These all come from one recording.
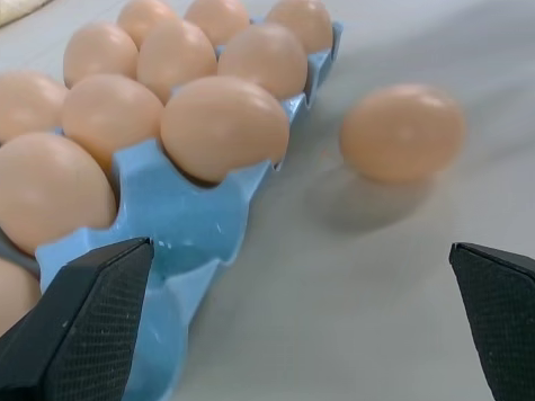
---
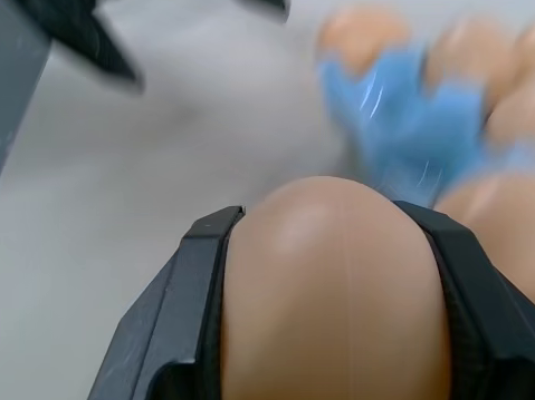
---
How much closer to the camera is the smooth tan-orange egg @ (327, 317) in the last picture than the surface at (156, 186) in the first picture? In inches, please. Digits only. 4.2
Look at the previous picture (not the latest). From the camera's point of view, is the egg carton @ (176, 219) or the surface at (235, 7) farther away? surface at (235, 7)
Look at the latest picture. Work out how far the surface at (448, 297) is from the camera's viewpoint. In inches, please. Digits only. 2.5
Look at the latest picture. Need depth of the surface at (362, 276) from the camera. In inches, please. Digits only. 2.4
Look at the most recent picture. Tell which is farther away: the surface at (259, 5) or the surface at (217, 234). surface at (259, 5)
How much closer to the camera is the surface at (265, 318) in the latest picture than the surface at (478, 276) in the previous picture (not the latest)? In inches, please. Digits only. 1.2
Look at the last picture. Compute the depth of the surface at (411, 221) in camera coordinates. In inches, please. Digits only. 2.8
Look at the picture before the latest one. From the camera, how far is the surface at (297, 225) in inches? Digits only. 7.2
